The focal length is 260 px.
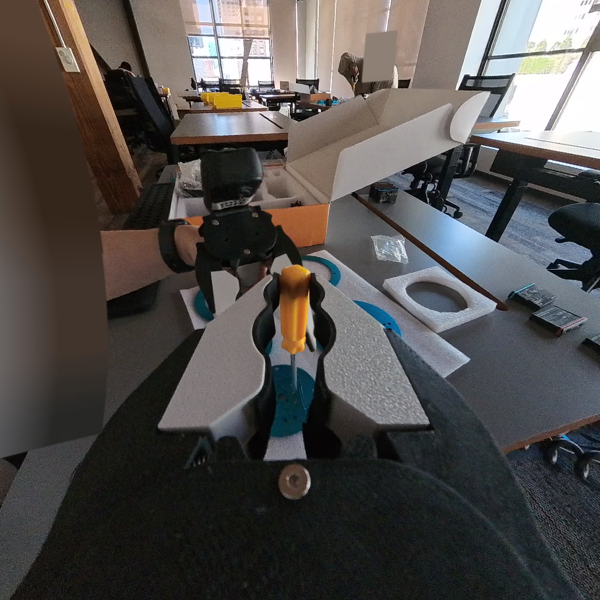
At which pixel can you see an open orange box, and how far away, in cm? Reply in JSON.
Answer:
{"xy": [304, 224], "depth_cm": 50.4}

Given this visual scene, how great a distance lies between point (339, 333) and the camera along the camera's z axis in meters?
0.093

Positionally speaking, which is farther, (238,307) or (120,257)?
(120,257)

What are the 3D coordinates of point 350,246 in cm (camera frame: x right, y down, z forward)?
(10.3, -11.1, 54.0)

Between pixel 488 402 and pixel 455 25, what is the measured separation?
496.0 centimetres

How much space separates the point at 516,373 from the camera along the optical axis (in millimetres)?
308

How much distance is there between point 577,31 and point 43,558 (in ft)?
14.786

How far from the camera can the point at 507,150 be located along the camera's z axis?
1146 millimetres

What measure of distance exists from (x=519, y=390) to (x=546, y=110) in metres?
4.161

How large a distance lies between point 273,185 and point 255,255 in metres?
0.474

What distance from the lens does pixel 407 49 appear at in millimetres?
4158

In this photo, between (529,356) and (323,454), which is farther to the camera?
(529,356)

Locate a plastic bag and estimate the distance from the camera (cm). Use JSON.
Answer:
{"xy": [390, 247], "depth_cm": 51.5}

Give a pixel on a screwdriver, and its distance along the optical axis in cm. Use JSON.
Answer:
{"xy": [293, 311], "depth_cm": 14.8}

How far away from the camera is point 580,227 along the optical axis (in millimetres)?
1225

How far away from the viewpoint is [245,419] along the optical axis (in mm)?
68

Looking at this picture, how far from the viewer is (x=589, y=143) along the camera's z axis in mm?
1093

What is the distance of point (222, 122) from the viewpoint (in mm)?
1735

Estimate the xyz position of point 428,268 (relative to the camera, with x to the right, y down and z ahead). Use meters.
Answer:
(0.235, -0.059, 0.481)

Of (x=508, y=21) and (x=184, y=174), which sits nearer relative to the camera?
(x=184, y=174)

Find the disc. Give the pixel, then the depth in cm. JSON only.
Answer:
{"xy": [290, 412], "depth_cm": 26.1}
